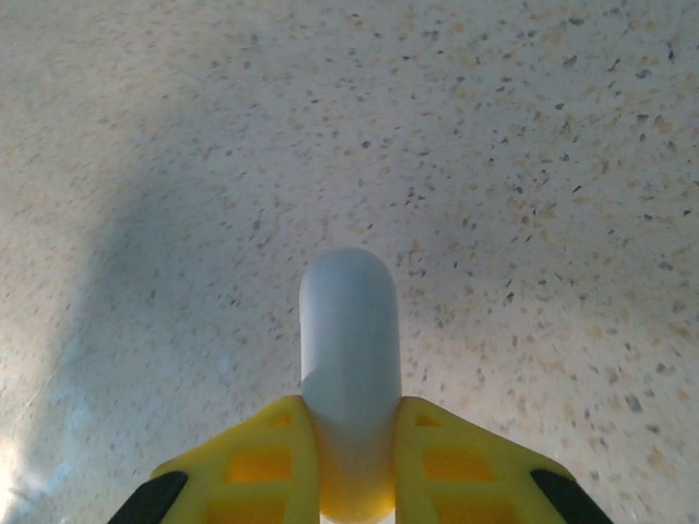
Taking the white case located at 347,329 as the closer one, how much farther is the point at 470,135? Reply in plain English.
Roughly 0.057 m.
From where the camera stands, is the point at 109,240 or the point at 212,71 closer? Reply in plain English.
I'd say the point at 212,71.
Between the point at 316,183 and the point at 142,122, how much farther out is the latter? Reply in plain English.
0.061 m, approximately.
Can you tell how far the point at 193,243 is from the camera? Reply in plain English.
Roughly 0.217 m.
Can you tell how far the point at 322,401 is from the camera? Reply in plain English.
It's about 0.084 m away.
How far from the point at 470,135 is the white case located at 347,329? Reply in plain English.
Close to 0.090 m.
Q: distance between the point at 322,401 and the point at 109,240? Reply in plain English.
approx 0.227 m
Estimate, in the real 3D scene, the distance from the point at 142,122 to the point at 193,243. Reply in plain English.
Around 0.081 m, point to point.
